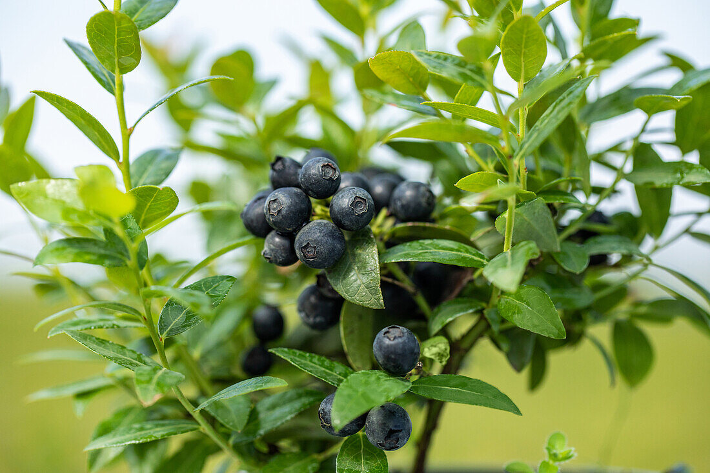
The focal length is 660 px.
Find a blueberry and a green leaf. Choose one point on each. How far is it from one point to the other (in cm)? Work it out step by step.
Blueberry: at (396, 350), depth: about 18.3 cm
Green leaf: at (143, 432), depth: about 20.1 cm
Offset across the image: about 8.1 cm
Depth offset = 20.1 - 18.3 = 1.8 cm
Straight-line distance = sqrt(offset across the image^2 + depth offset^2) = sqrt(8.1^2 + 1.8^2) = 8.3 cm
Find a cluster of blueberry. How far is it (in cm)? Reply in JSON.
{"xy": [386, 415], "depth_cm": 18.2}
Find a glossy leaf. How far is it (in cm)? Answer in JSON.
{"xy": [462, 391], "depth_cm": 18.1}
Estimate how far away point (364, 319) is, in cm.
22.1
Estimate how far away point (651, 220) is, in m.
0.249
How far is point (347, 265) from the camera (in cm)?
19.7
